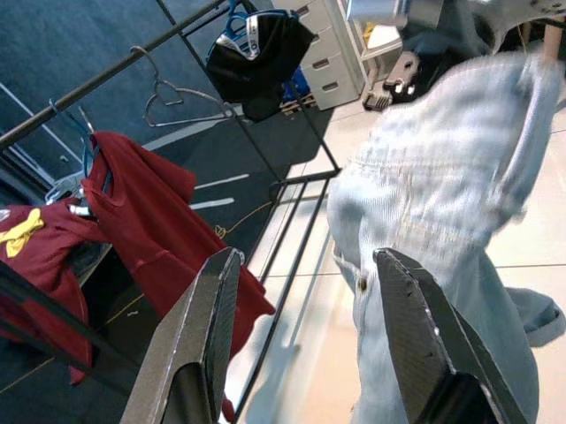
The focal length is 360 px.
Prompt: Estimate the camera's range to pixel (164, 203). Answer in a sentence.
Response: The distance from the camera to pixel (164, 203) comes out to 720 millimetres.

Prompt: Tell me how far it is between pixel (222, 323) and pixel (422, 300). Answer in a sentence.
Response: The Euclidean distance from pixel (222, 323) to pixel (422, 300) measures 46 millimetres.

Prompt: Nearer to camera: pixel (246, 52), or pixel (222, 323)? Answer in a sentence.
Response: From the camera's viewpoint, the closer of pixel (246, 52) and pixel (222, 323) is pixel (222, 323).

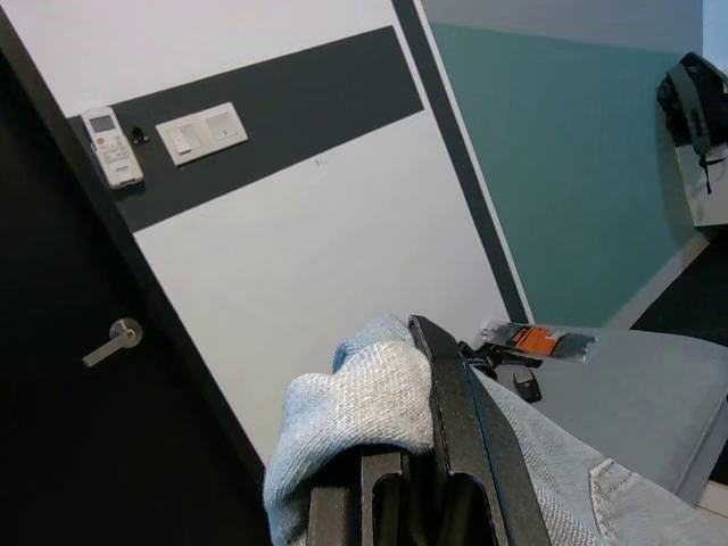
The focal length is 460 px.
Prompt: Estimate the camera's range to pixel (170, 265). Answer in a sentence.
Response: The distance from the camera to pixel (170, 265) comes out to 876 millimetres.

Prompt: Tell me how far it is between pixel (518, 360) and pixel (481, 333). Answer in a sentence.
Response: The Euclidean distance from pixel (518, 360) to pixel (481, 333) measures 173 millimetres.

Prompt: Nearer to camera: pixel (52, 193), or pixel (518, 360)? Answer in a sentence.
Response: From the camera's viewpoint, the closer of pixel (52, 193) and pixel (518, 360) is pixel (52, 193).

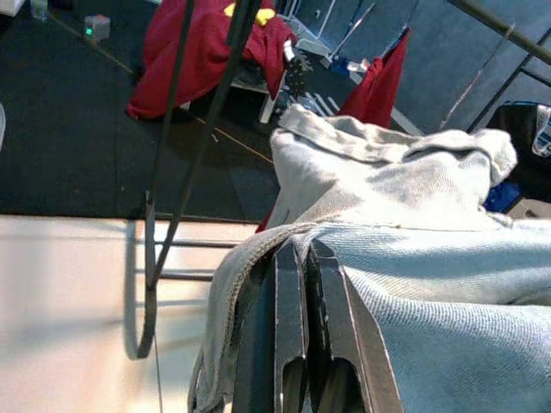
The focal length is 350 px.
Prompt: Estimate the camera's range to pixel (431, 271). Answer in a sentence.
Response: The distance from the camera to pixel (431, 271) comes out to 124 millimetres.

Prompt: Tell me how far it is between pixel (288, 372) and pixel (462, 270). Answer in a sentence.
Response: The Euclidean distance from pixel (288, 372) to pixel (462, 270) measures 93 millimetres.

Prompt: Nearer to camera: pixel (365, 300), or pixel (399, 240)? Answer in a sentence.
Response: From the camera's viewpoint, the closer of pixel (365, 300) and pixel (399, 240) is pixel (365, 300).

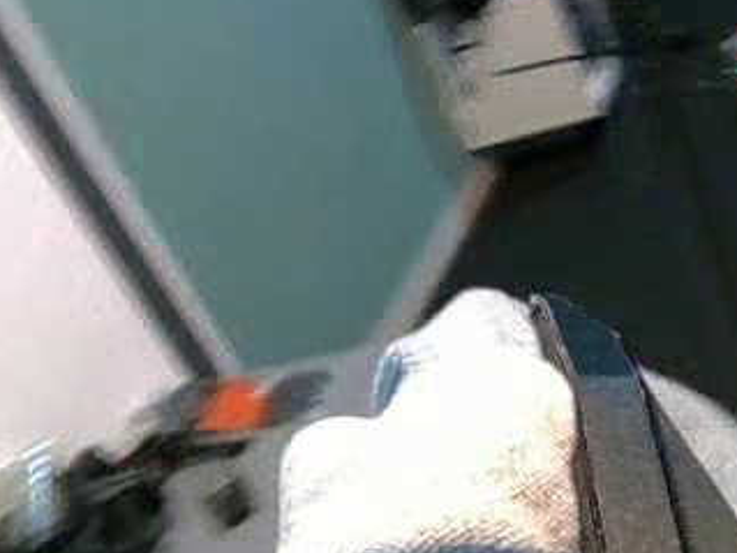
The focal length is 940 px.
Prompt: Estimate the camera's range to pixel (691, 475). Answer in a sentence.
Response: The distance from the camera to pixel (691, 475) comes out to 75 millimetres.

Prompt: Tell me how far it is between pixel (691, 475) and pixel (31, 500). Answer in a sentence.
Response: The Euclidean distance from pixel (691, 475) to pixel (31, 500) measures 1082 millimetres.

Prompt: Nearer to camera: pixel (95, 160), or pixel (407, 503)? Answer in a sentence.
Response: From the camera's viewpoint, the closer of pixel (95, 160) and pixel (407, 503) is pixel (407, 503).

